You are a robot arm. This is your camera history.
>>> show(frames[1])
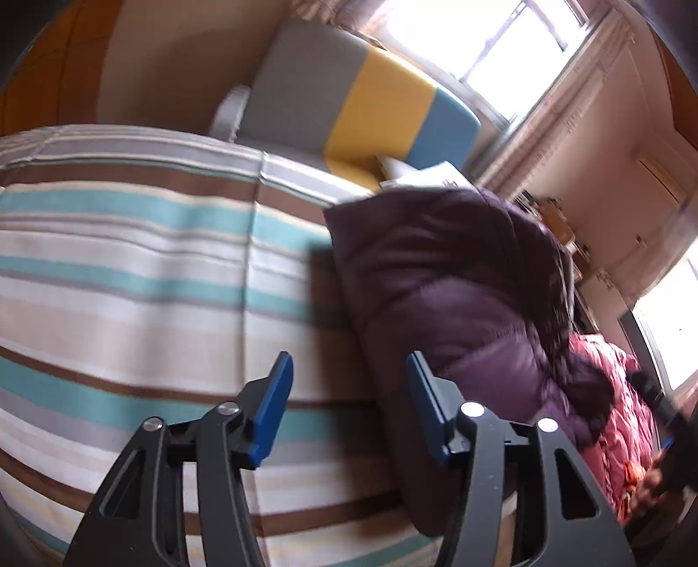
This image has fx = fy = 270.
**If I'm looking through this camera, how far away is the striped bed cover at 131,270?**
That's 17.2 cm.

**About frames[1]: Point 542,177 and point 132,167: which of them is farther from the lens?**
Point 542,177.

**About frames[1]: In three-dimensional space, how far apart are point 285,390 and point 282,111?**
It's about 100.6 cm.

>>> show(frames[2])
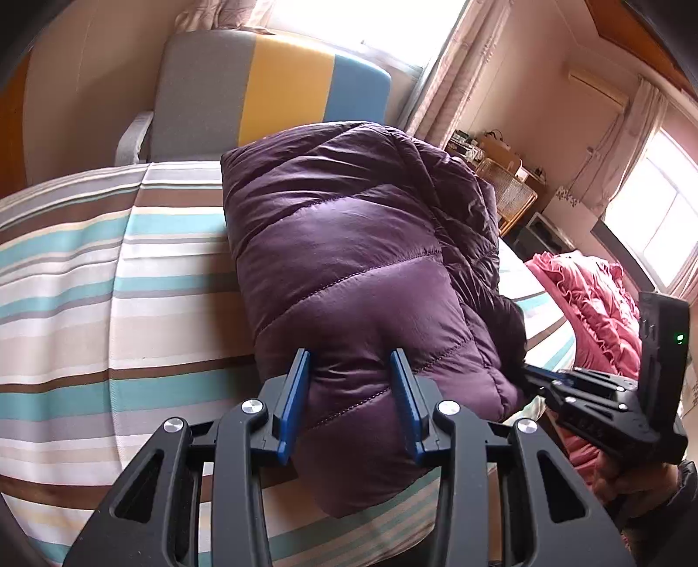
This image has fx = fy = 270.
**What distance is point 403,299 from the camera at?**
I'd say 14.3 cm.

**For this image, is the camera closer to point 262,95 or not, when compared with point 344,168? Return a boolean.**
False

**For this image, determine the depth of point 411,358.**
13.3 cm from the camera.

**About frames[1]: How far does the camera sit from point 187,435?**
About 6.5 cm from the camera.

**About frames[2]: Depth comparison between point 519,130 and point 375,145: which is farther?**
Point 519,130 sits farther back.

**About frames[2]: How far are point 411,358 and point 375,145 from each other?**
Roughly 16.5 cm in a straight line.

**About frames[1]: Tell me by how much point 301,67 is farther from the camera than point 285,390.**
The gap is 60.0 cm.

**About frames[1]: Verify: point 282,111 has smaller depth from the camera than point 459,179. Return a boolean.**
True

